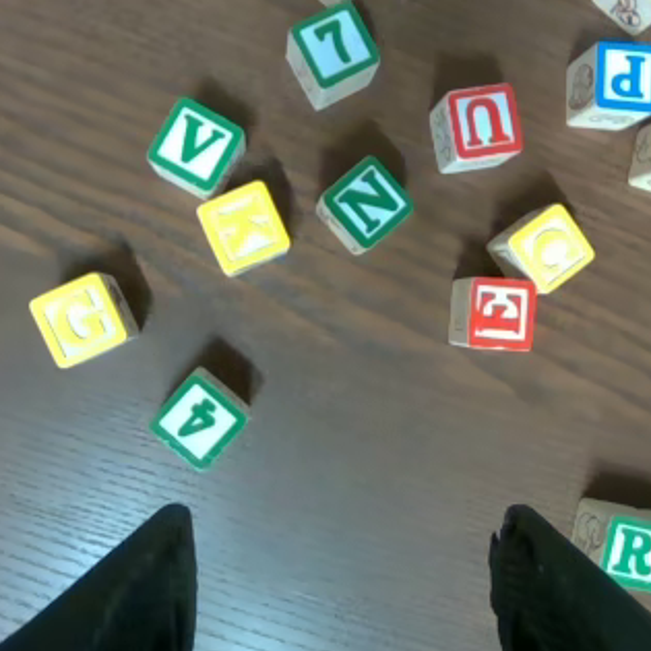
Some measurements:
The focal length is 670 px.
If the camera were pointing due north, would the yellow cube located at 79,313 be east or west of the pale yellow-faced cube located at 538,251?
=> West
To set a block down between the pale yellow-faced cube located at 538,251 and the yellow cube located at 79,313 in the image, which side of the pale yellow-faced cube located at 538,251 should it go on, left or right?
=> Left
